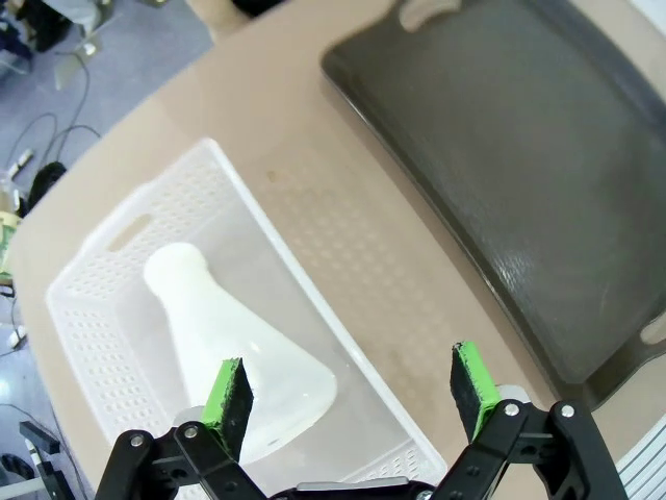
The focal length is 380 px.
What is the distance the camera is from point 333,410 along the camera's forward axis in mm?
281

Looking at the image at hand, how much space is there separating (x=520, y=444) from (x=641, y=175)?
0.332m

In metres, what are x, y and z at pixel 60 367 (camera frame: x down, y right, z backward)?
(0.122, -0.297, -0.325)

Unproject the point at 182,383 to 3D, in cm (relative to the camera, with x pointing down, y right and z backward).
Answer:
(11.3, -13.2, -30.3)

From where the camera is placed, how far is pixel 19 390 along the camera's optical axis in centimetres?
118.1

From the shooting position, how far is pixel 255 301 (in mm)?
305

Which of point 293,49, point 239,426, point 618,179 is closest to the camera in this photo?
point 239,426

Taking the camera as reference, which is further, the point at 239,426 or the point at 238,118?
the point at 238,118

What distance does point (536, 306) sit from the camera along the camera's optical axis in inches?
10.61

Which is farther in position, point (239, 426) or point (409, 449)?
point (409, 449)

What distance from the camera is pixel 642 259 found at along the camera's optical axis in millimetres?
260

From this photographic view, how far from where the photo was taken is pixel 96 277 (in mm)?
278

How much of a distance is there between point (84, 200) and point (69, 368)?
0.185 meters

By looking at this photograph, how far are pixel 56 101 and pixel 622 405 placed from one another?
7.702 ft

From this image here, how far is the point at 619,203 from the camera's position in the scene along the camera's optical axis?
0.890 ft

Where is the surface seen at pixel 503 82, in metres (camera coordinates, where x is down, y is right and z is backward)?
(-0.161, 0.160, -0.304)

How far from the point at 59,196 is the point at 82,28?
6.142 ft

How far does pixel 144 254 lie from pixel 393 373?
23.0 centimetres

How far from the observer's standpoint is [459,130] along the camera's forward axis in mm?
302

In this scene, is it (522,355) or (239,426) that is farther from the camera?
(522,355)

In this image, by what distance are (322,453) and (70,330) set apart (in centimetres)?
23.7

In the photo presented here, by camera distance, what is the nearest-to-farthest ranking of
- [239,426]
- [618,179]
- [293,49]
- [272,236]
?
1. [239,426]
2. [272,236]
3. [618,179]
4. [293,49]

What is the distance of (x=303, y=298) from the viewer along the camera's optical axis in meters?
0.300
